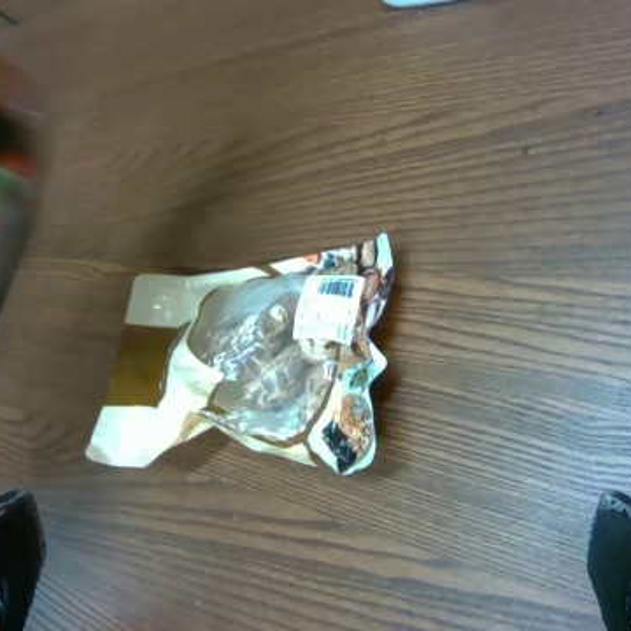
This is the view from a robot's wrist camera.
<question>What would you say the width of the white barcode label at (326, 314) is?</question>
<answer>39 mm.</answer>
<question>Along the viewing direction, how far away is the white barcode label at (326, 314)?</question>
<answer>356 mm.</answer>
